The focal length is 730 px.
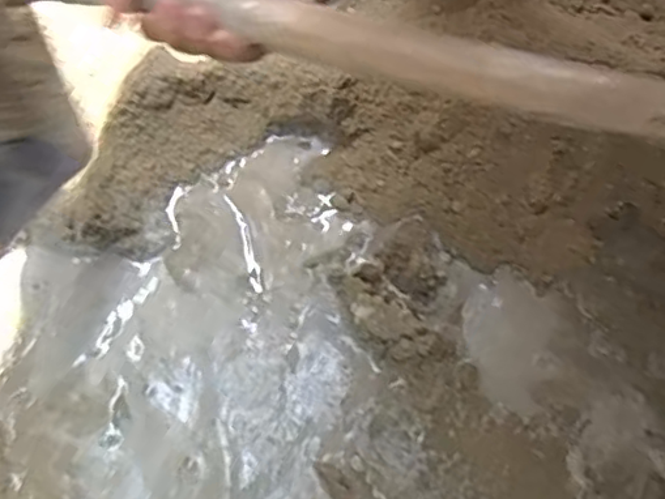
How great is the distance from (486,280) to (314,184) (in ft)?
0.674

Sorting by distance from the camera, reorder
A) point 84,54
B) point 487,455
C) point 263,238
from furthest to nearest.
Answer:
point 84,54
point 263,238
point 487,455

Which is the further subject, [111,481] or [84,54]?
[84,54]

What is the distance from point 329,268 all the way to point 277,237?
0.066 metres

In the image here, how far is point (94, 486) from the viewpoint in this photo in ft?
2.370

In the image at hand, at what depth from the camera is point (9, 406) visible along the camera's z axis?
0.740 metres

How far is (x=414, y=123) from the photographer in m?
0.751

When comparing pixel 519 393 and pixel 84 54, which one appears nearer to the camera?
pixel 519 393

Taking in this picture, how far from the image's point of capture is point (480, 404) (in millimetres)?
707

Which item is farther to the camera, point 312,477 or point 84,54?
point 84,54

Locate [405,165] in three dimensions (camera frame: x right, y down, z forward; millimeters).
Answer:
(78, -91, 763)

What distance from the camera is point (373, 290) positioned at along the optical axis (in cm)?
73.8

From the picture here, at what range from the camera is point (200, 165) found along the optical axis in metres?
0.800

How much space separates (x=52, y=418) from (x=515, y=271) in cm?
45.8

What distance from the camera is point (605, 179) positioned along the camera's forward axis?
700 millimetres

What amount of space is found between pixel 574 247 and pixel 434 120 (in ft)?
0.614

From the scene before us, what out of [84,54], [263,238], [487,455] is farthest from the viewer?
[84,54]

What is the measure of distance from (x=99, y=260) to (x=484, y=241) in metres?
0.387

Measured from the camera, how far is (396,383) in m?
0.716

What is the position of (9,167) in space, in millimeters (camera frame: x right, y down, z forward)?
(-246, -66, 572)

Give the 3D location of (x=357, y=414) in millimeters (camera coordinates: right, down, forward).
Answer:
(25, 145, 713)

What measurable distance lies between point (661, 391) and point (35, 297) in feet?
2.006

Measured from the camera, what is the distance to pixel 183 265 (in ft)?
2.535
